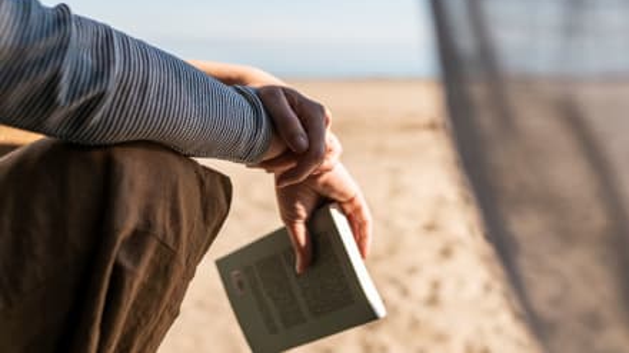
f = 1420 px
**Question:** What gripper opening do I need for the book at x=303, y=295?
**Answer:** About 0.12 metres, judging by the image.

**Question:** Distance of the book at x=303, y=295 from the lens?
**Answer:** Roughly 1.46 metres.

